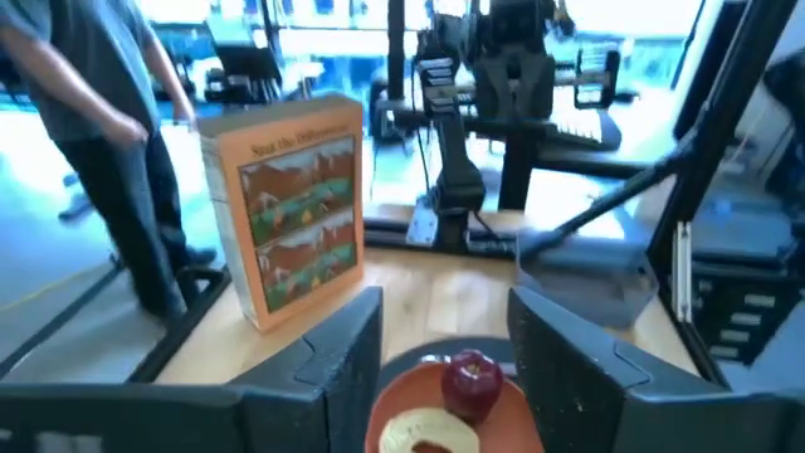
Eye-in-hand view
depth at the box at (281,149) (inches): 19
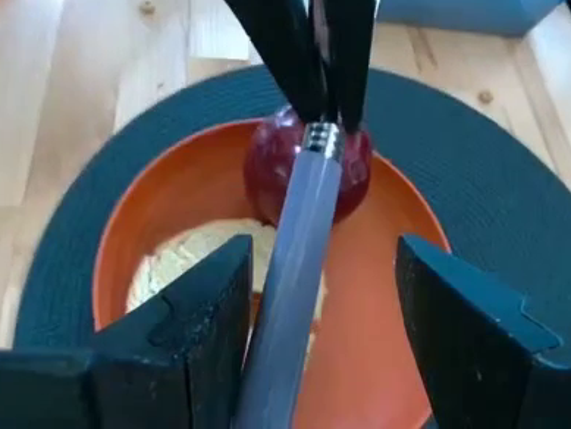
depth at the lavender handle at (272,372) (inches): 4
